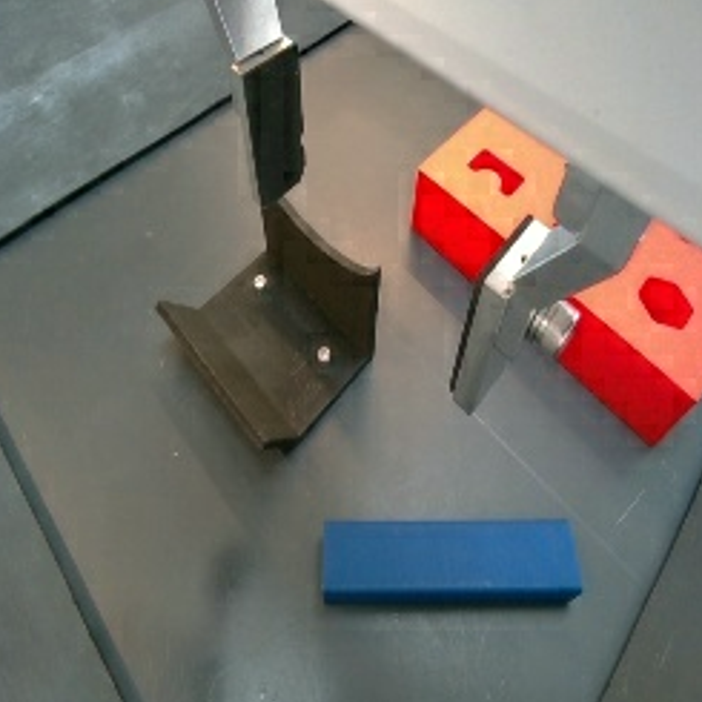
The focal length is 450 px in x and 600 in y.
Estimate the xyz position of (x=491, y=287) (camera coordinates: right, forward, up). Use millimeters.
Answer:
(34, 109, 11)

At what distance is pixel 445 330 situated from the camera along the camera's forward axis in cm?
35.7

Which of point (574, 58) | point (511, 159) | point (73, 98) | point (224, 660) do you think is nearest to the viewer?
point (574, 58)

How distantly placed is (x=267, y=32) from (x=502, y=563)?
235 mm

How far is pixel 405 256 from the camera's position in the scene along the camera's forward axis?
391mm

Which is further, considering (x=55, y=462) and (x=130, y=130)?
(x=130, y=130)

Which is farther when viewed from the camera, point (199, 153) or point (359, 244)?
point (199, 153)

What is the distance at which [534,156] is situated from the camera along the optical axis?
37.5cm

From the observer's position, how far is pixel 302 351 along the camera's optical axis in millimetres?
337

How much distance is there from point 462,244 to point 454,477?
146 millimetres

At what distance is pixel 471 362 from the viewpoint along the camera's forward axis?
12.2 centimetres

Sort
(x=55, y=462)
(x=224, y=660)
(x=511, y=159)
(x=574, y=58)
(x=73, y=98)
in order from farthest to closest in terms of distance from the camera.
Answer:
(x=73, y=98) → (x=511, y=159) → (x=55, y=462) → (x=224, y=660) → (x=574, y=58)

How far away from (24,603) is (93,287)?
0.196m

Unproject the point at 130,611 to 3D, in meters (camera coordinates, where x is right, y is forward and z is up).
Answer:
(-0.131, 0.261, -0.117)

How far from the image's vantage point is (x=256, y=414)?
0.950 feet

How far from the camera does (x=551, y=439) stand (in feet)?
1.040

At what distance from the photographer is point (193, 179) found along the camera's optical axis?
0.430 metres

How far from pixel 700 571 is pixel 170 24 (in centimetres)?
55.2

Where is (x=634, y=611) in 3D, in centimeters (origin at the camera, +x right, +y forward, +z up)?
(17.1, 26.8, -11.8)

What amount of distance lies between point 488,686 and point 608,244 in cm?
22.5

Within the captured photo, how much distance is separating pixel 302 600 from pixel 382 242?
234 millimetres

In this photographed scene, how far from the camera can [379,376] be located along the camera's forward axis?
337 millimetres

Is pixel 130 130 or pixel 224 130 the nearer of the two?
pixel 130 130
